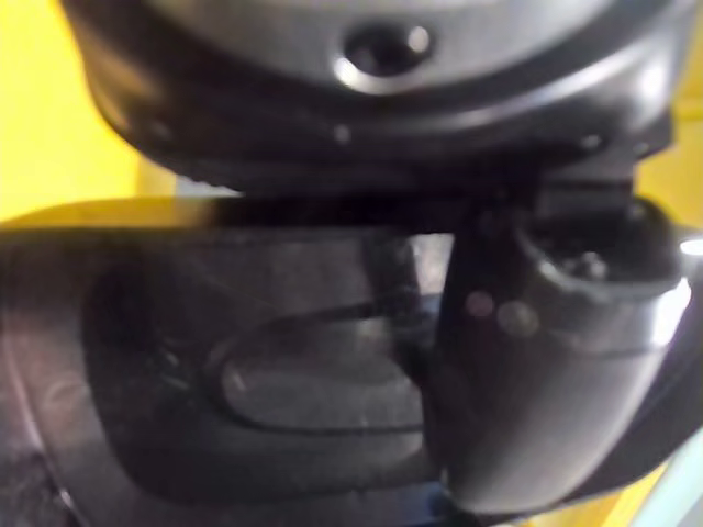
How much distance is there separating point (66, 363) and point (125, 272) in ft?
0.136

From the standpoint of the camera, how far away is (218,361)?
10.5 cm

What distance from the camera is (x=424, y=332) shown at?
103mm

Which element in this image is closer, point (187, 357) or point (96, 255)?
point (96, 255)

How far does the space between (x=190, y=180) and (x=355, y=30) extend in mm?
42

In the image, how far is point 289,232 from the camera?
7.2 centimetres

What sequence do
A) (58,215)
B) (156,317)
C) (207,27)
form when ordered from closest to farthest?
1. (207,27)
2. (58,215)
3. (156,317)

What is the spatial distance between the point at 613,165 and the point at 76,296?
0.117 m

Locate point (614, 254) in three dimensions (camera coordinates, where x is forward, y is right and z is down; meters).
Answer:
(0.045, 0.034, -0.004)

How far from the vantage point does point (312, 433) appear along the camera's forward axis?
0.126 meters

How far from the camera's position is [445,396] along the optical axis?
0.070 meters

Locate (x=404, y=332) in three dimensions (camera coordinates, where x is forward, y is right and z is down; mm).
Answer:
(102, 12, 16)

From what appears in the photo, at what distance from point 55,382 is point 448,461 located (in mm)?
111

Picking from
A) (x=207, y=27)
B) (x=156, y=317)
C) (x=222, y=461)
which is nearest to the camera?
(x=207, y=27)

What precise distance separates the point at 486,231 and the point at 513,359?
2.2cm

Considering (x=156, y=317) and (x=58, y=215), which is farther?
(x=156, y=317)

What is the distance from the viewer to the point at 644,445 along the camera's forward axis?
141mm

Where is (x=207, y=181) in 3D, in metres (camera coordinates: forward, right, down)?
(0.063, -0.031, -0.020)

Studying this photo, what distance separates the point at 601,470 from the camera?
14.0cm

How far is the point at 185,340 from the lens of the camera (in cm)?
10.0

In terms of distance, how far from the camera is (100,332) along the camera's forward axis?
0.309 feet

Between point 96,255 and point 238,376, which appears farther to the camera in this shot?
point 238,376

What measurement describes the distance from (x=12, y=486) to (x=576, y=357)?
139mm
